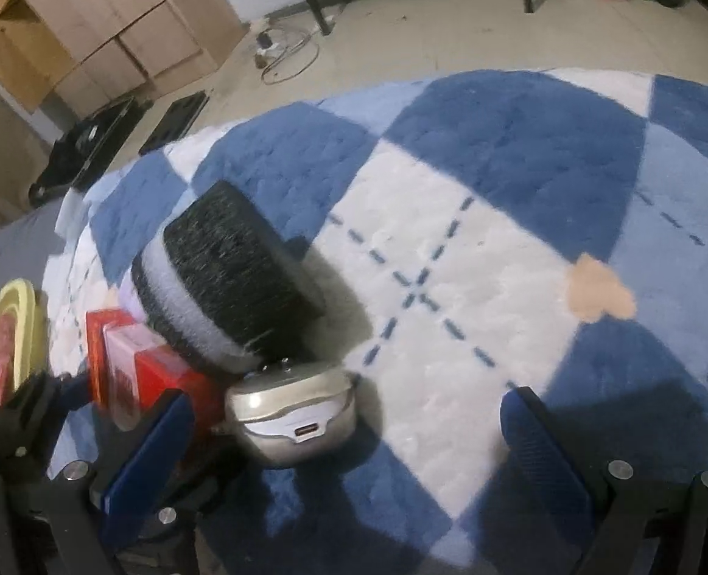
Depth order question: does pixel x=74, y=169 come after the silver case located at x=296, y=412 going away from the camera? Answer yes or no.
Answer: yes
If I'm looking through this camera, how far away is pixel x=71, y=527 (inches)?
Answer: 1.8in
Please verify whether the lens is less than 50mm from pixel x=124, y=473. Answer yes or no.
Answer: no
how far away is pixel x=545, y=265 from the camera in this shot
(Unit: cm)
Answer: 13.5cm
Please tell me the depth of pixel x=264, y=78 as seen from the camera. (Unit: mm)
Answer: 1200mm
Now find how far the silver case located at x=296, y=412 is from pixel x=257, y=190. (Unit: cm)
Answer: 14.8cm
